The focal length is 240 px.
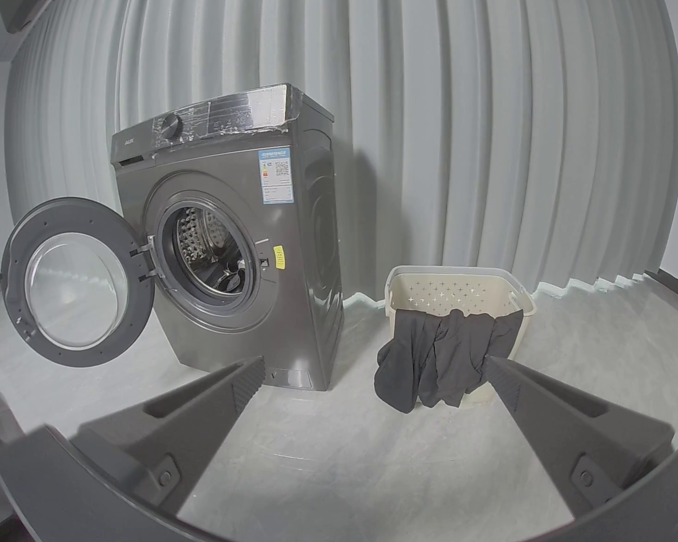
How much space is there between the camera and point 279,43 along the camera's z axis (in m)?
0.70

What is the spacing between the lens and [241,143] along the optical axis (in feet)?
1.43

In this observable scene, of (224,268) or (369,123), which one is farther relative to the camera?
(224,268)

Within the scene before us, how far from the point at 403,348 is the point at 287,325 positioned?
0.30 metres

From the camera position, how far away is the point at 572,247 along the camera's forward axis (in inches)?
35.41

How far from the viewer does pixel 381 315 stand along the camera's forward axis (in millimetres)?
1100

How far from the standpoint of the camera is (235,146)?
44.1cm

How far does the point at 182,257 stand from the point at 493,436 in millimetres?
1055

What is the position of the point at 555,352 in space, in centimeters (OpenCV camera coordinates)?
(82.8, 35.5, 70.3)

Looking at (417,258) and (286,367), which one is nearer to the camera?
(286,367)

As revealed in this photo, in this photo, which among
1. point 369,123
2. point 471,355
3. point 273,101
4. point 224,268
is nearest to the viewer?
point 273,101

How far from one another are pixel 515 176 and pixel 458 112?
376 millimetres

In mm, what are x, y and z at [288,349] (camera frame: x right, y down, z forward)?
(-144, 223, 673)

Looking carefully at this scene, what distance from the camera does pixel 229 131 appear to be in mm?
421

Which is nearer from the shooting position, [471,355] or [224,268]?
[471,355]

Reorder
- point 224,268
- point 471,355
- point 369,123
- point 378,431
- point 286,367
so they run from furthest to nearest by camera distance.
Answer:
1. point 224,268
2. point 369,123
3. point 286,367
4. point 378,431
5. point 471,355

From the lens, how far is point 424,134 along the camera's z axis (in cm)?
82.8

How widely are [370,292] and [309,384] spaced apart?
562 millimetres

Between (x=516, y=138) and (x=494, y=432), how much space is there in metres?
1.08

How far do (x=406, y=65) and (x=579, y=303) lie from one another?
1.47m

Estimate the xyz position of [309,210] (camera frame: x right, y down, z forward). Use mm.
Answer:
(-71, -139, 545)

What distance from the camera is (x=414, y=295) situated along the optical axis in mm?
775

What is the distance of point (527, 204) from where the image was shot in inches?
35.19
